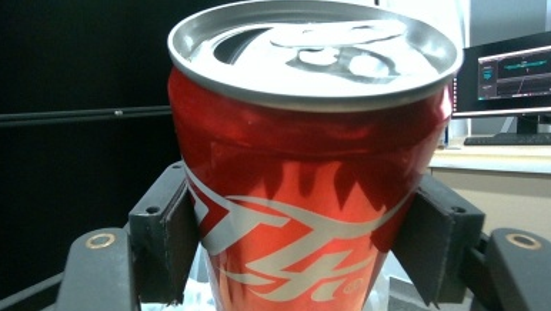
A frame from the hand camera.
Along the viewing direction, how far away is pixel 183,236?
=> It's roughly 8.0cm from the lens.
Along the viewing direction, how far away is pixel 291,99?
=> It's roughly 5.0cm from the lens.
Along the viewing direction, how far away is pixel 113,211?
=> It's roughly 118.2cm from the lens.
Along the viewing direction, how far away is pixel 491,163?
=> It's roughly 123.8cm from the lens.
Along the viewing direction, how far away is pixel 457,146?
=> It's roughly 147.2cm from the lens.
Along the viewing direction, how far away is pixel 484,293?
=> It's roughly 6.7cm from the lens.
